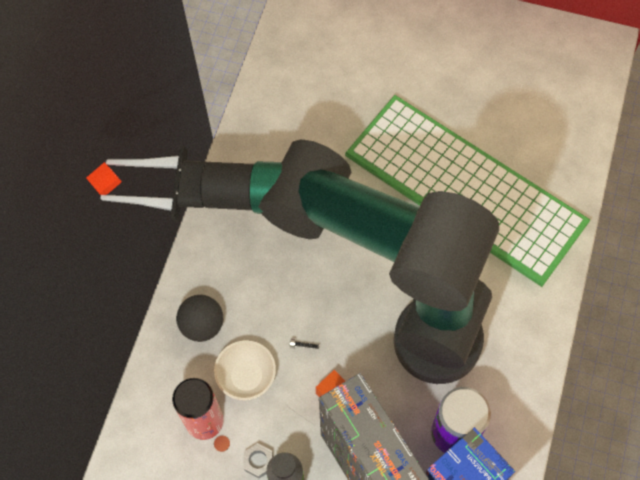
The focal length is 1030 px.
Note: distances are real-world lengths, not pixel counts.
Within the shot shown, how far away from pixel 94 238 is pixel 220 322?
1.788 feet

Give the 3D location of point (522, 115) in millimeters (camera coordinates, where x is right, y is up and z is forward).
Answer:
(317, 195, 1618)

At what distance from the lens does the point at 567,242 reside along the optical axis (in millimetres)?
1517

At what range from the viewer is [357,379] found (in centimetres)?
124.0

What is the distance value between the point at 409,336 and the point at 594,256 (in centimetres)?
133.1

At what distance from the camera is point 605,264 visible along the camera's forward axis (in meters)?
2.535

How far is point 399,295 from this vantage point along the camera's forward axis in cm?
150.3

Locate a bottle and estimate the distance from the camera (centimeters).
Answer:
(284, 467), 128.3 centimeters

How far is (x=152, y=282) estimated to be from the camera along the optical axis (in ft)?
7.734

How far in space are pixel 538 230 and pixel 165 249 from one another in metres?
1.103

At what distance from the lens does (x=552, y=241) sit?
1518 mm

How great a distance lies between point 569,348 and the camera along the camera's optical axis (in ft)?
4.816

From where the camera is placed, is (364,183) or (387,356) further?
(364,183)

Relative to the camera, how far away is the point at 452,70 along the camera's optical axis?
65.03 inches

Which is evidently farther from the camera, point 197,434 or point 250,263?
point 250,263

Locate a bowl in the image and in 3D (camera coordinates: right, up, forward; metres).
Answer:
(244,370), at (-0.106, -0.184, 1.457)

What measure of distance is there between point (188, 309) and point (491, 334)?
16.99 inches

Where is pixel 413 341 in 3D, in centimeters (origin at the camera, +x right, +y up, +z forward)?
(12.2, -13.2, 134.9)

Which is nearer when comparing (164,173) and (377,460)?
(377,460)
